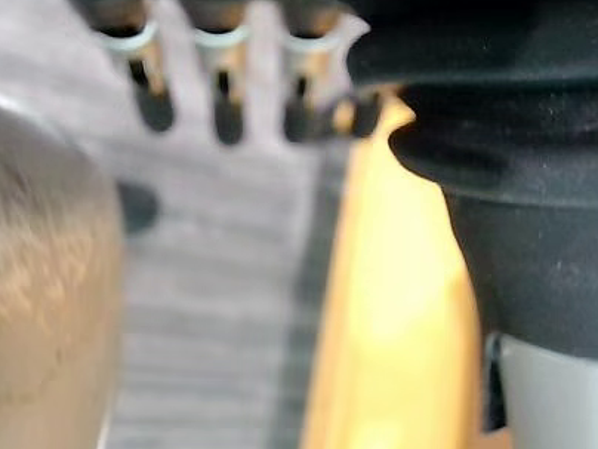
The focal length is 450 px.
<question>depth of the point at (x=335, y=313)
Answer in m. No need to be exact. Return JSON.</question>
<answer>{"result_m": 0.46}</answer>
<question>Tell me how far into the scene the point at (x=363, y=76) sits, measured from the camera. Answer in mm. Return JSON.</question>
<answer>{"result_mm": 71}</answer>
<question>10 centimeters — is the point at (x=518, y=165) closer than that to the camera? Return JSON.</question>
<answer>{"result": true}</answer>
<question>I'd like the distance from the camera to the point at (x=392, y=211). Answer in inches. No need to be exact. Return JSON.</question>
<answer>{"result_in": 18}</answer>
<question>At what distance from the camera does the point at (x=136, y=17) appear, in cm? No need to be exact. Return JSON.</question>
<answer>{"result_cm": 12}</answer>
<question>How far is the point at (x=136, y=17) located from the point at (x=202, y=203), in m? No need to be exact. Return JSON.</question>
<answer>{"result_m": 0.44}</answer>
